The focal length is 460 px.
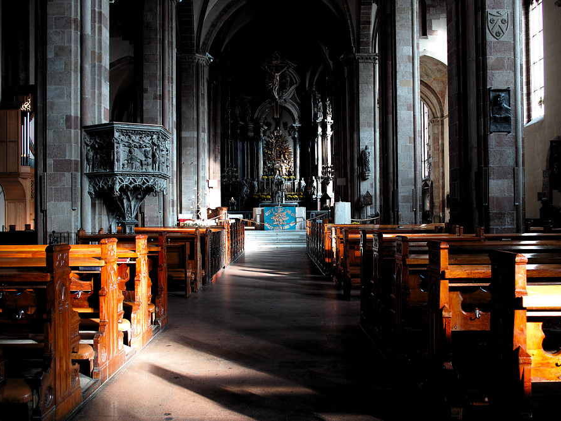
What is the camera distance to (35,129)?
772 cm

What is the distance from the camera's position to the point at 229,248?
1214 cm

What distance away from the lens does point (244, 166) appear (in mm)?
32713

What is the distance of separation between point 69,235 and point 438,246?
20.7 feet

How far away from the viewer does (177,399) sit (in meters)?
3.12

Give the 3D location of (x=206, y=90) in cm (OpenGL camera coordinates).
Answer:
(-349, 567, -2187)

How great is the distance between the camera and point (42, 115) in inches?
298

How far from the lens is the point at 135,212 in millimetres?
8100

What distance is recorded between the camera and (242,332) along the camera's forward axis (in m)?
4.92

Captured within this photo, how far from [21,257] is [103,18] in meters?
6.24

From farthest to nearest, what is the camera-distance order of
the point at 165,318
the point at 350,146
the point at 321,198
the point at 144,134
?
the point at 321,198
the point at 350,146
the point at 144,134
the point at 165,318

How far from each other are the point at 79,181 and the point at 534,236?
21.8 feet

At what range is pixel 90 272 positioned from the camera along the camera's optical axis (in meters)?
3.94

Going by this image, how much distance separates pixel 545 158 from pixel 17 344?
15.6 metres

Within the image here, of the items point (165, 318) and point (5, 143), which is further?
point (5, 143)

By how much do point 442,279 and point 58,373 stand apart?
2.41m

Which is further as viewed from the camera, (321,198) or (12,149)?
(321,198)

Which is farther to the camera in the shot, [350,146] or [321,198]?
[321,198]

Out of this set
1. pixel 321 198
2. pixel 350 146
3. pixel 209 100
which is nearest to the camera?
pixel 350 146

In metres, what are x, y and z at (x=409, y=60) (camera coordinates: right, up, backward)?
(3.54, 4.11, -12.75)

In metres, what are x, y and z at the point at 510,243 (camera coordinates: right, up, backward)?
(2.08, -0.29, -4.22)

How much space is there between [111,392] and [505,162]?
675 centimetres

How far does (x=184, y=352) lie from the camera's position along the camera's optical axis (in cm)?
424
